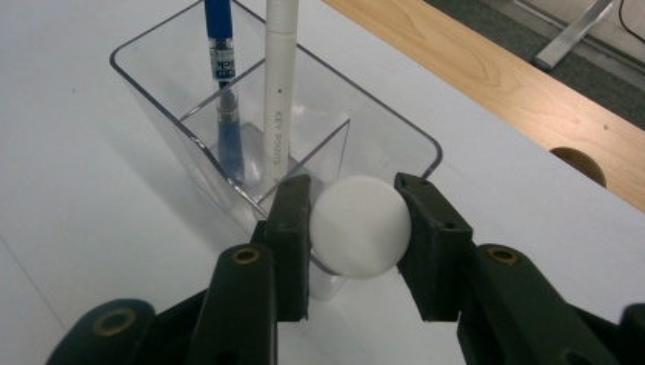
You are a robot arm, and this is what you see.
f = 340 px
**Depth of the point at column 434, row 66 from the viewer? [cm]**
30.8 centimeters

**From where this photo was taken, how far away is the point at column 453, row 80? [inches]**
11.9 inches

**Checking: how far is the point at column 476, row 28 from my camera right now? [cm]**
127.7 centimeters

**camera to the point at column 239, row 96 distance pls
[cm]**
14.6 centimeters

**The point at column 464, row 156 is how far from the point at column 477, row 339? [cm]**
19.7 centimeters

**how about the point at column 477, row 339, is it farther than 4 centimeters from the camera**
yes

